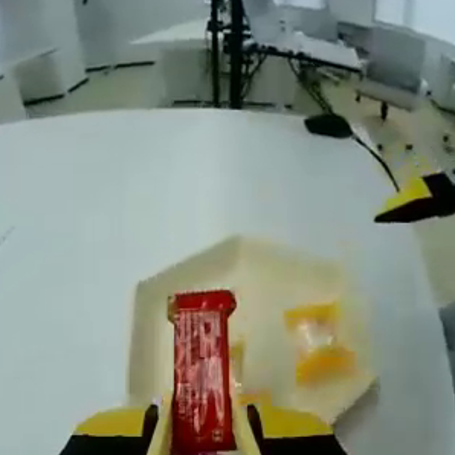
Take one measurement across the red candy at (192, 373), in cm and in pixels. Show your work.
True span ≈ 2.4 cm
Opposite edges: (174, 373), (228, 373)
Apparent span = 228 - 174 = 54 px
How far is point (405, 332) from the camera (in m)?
0.27
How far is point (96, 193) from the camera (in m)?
0.46
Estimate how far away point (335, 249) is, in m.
0.35
